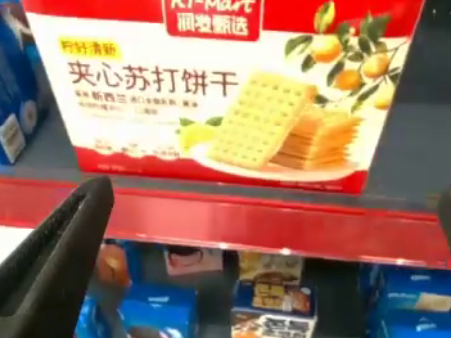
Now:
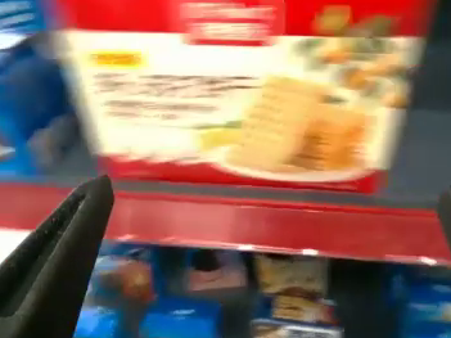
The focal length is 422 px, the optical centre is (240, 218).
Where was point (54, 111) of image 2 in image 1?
[17, 97]
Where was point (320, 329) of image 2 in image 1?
[297, 318]
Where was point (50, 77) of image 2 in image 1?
[15, 61]
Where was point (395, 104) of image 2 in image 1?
[383, 105]
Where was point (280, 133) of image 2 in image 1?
[265, 131]
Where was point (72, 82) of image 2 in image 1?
[41, 65]
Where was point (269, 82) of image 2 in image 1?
[253, 79]
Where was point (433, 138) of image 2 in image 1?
[418, 134]
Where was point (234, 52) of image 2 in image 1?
[218, 45]
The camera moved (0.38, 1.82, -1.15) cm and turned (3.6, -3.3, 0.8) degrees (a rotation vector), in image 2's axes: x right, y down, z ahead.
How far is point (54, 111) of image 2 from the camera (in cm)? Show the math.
Match in image 1: (17, 97)
Lens distortion: small
Without the rotation = (17, 97) rotated by (-3.6, 3.3, -0.8) degrees = (49, 131)
Shift in y = 131 - 111 = 20 px
Pixels from centre = 131 - 218 = -87 px
Depth = (focal length * move down - pixels from centre * move ahead) / shift = (422 * 1.82 - (-87) * (-1.15)) / 20 = (768.04 - 100.05) / 20 = 667.99 / 20 = 33.4 cm
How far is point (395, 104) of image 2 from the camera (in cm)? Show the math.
Match in image 1: (383, 105)
Lens distortion: small
Without the rotation = (383, 105) rotated by (-3.6, 3.3, -0.8) degrees = (407, 129)
Shift in y = 129 - 104 = 25 px
Pixels from centre = 129 - 218 = -89 px
Depth = (focal length * move down - pixels from centre * move ahead) / shift = (422 * 1.82 - (-89) * (-1.15)) / 25 = (768.04 - 102.35) / 25 = 665.69 / 25 = 26.6 cm
